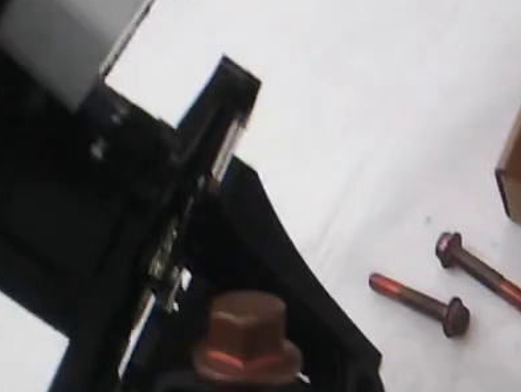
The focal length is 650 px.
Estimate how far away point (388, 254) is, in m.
0.359
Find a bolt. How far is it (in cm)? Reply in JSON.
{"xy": [454, 317], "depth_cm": 31.3}
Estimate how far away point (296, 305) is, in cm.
18.1
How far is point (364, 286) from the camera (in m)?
0.361
